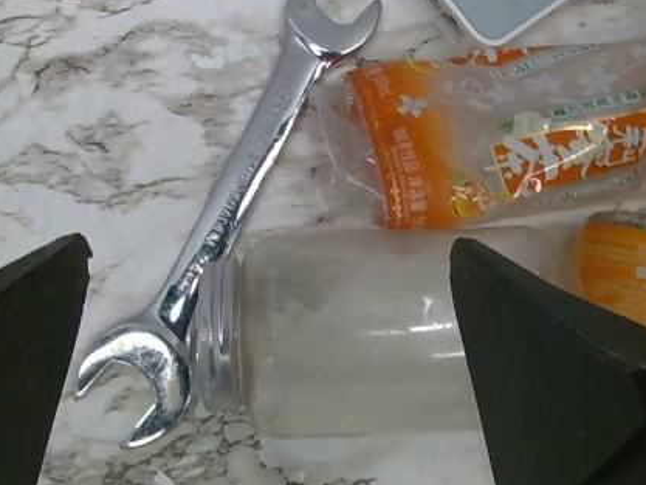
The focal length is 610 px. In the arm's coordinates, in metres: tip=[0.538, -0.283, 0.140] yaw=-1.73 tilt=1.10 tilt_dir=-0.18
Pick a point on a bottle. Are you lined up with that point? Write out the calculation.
Bottle: pixel (327, 333)
Where the gripper would land if it went straight down: (268, 271)
Error right in the image ≈ 0.020 m
Error up in the image ≈ -0.021 m
Image right, in the arm's axes = (cos(yaw), sin(yaw)) = (cos(-1.73), sin(-1.73)) = (-0.159, -0.987)
Image up, in the arm's axes = (-sin(yaw), cos(yaw)) = (0.987, -0.159)
Move = error right · image right + error up · image up = 0.020 · (-0.159, -0.987) + (-0.021) · (0.987, -0.159) = (-0.024, -0.016) m
Goal = tip + move = (0.538, -0.283) + (-0.024, -0.016) = (0.514, -0.299) m
Length of the move = √((-0.024)² + (-0.016)²) = 0.029 m
Lined up (within 0.02 m)? 0.029 ≥ 0.02, so no
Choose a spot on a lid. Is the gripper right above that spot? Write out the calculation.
Lid: pixel (214, 341)
Where the gripper would land if it went straight down: (268, 271)
Error right in the image ≈ -0.018 m
Error up in the image ≈ -0.023 m
Image right, in the arm's axes = (cos(yaw), sin(yaw)) = (cos(-1.73), sin(-1.73)) = (-0.159, -0.987)
Image up, in the arm's axes = (-sin(yaw), cos(yaw)) = (0.987, -0.159)
Move = error right · image right + error up · image up = -0.018 · (-0.159, -0.987) + (-0.023) · (0.987, -0.159) = (-0.020, 0.021) m
Goal = tip + move = (0.538, -0.283) + (-0.020, 0.021) = (0.518, -0.262) m
Length of the move = √((-0.020)² + 0.021²) = 0.029 m
Lined up (within 0.02 m)? 0.029 ≥ 0.02, so no
